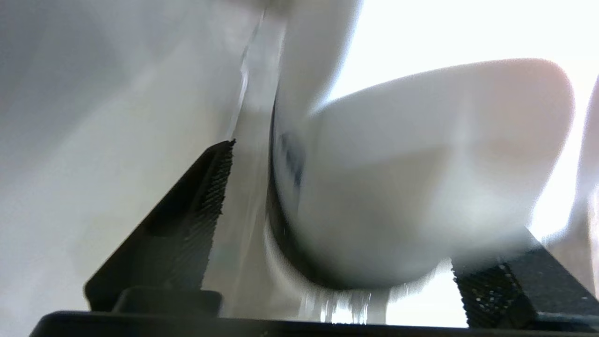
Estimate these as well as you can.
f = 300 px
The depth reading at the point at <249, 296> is 0.24m.
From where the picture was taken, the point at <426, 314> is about 0.25m away.
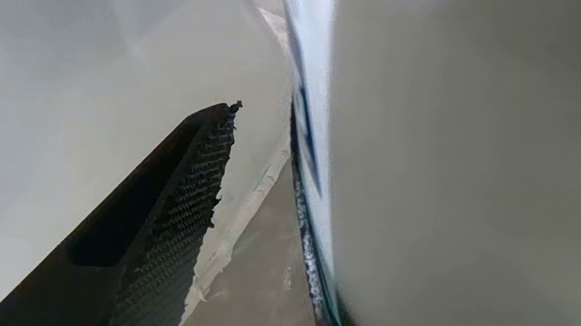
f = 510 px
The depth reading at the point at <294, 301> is 0.25m.
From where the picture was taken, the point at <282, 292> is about 0.25m away.
